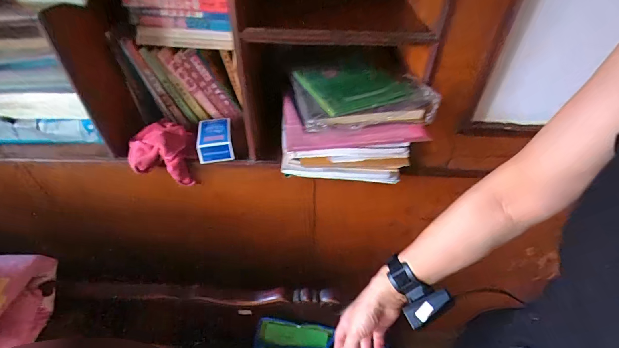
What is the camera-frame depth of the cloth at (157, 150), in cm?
63.7
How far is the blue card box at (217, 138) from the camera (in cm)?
64.7
